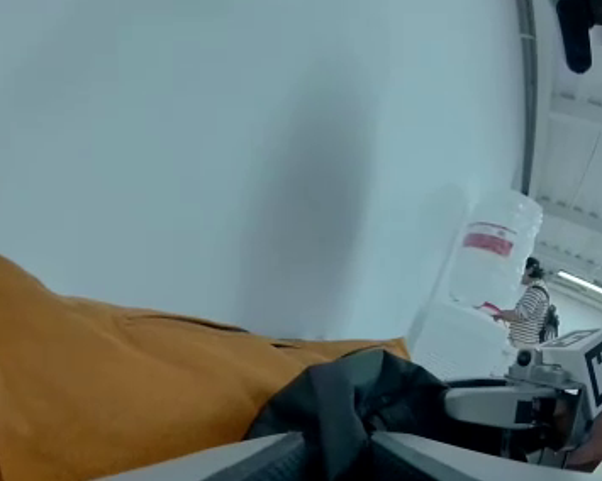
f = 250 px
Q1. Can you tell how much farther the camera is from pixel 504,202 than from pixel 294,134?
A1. My estimate is 0.428m.

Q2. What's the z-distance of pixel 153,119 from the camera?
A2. Close to 0.240m.

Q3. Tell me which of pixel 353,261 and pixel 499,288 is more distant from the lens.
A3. Pixel 499,288, I'd say.

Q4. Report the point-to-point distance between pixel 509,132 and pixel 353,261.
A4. Roughly 1.691m.

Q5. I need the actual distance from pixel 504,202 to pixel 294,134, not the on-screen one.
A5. roughly 0.850m

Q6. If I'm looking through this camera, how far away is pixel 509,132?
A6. I'd estimate 1.368m.

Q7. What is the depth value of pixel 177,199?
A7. Roughly 0.273m.

